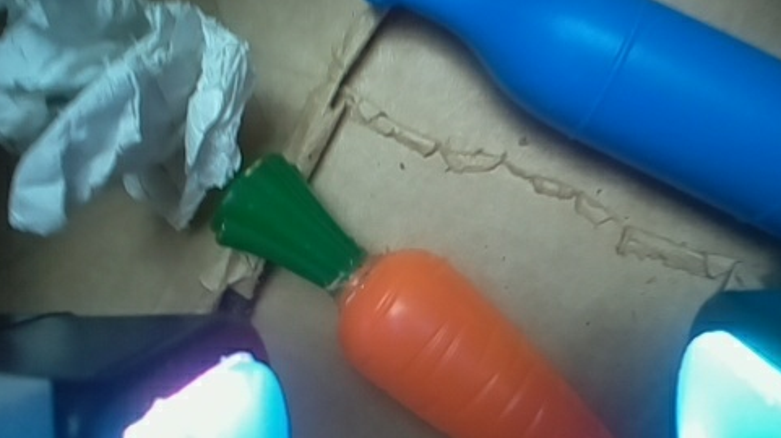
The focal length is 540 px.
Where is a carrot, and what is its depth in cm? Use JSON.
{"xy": [418, 330], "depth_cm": 10.6}
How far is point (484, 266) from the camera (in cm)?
12.8
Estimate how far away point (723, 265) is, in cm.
12.1
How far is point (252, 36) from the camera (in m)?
0.132
